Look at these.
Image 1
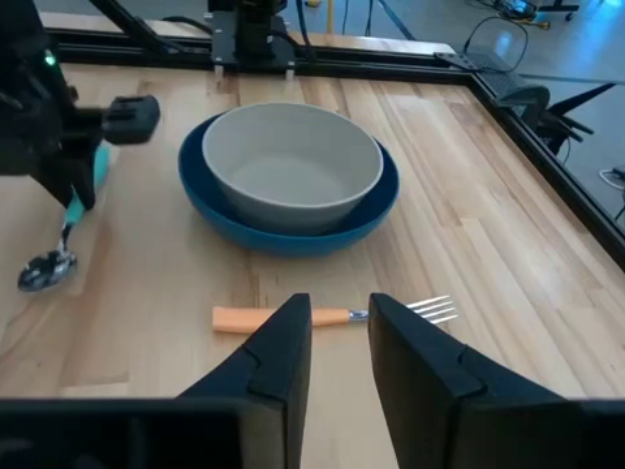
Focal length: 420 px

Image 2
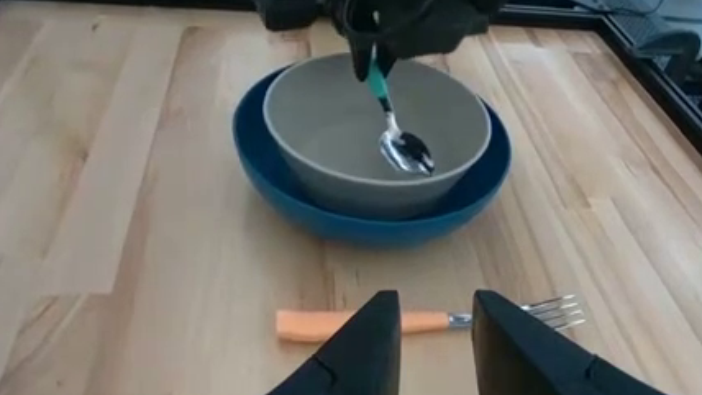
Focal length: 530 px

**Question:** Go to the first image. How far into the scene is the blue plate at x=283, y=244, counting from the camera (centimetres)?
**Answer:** ~35.2 cm

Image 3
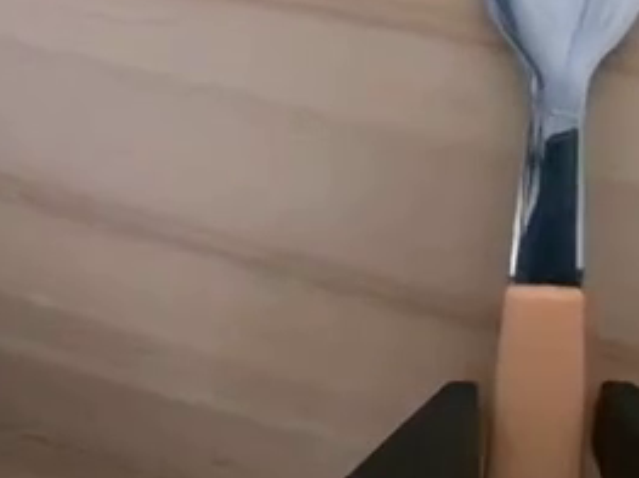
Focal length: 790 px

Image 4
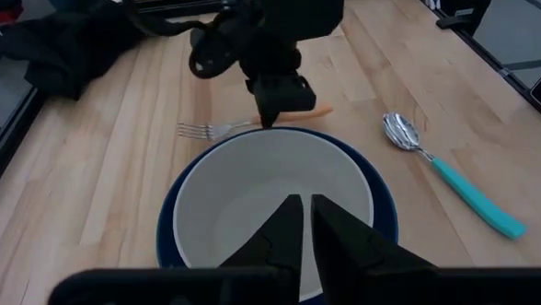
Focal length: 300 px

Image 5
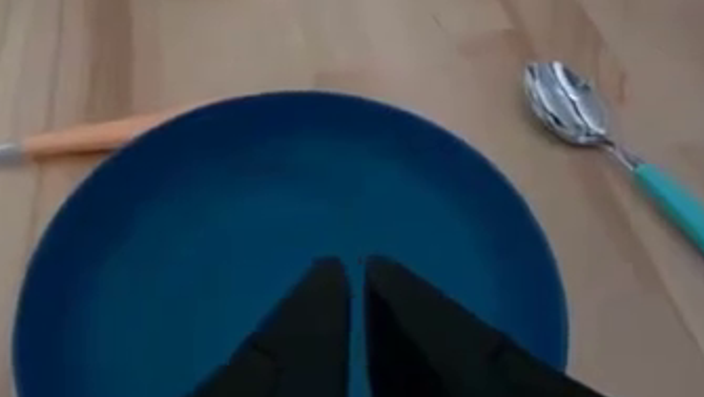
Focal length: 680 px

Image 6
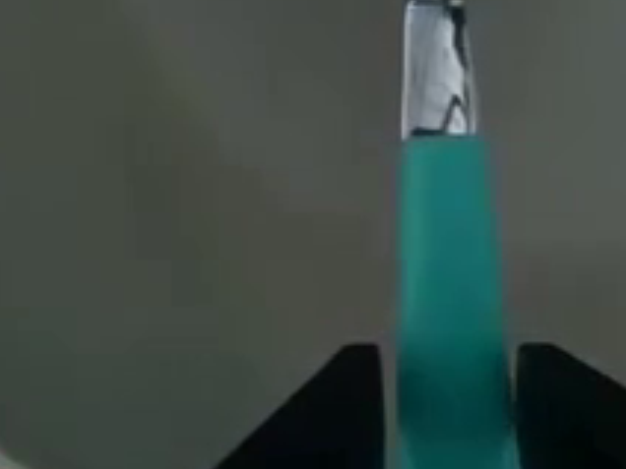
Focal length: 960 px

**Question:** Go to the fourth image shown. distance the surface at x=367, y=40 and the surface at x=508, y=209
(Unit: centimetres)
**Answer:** ~34.9 cm

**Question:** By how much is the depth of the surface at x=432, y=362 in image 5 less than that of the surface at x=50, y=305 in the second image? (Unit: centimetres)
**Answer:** 26.7 cm

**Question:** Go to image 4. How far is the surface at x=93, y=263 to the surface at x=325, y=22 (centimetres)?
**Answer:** ~29.2 cm

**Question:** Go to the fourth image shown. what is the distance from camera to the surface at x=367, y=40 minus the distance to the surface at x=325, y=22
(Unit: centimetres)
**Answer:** ~29.6 cm

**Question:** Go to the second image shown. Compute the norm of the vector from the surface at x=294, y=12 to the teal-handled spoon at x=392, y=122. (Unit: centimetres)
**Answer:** ~12.3 cm

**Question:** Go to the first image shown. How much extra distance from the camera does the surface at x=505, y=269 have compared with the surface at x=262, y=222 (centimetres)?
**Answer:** ~5.9 cm

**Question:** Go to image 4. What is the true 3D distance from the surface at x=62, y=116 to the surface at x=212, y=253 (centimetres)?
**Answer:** ~35.7 cm

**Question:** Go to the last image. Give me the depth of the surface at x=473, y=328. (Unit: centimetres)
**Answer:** ~9.8 cm

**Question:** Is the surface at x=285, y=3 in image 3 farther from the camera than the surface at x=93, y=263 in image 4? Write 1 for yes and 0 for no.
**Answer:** 0

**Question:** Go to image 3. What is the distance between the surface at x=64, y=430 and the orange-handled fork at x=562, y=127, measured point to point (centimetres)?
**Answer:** ~8.6 cm

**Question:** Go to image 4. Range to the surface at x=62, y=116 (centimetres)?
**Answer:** ~45.8 cm

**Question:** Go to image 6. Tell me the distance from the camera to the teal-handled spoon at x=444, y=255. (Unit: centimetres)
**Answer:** ~10.1 cm

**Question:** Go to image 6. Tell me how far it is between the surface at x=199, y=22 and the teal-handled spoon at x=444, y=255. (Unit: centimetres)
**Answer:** ~4.4 cm

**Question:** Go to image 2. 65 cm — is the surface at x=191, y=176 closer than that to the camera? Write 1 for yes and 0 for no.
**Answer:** 1

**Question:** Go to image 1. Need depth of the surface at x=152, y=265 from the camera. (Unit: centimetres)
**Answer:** ~36.6 cm

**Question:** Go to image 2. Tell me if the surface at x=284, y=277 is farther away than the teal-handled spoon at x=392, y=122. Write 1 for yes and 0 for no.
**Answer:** 0

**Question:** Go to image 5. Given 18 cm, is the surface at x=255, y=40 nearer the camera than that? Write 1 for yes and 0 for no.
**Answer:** 0

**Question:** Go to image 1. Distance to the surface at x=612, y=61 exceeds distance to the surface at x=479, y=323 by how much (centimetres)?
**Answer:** ~336.6 cm

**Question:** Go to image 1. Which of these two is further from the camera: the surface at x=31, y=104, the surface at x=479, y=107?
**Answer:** The surface at x=479, y=107

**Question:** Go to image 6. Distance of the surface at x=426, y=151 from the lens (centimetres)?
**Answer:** ~10.5 cm

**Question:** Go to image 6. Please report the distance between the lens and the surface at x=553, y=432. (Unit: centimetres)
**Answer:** ~8.9 cm

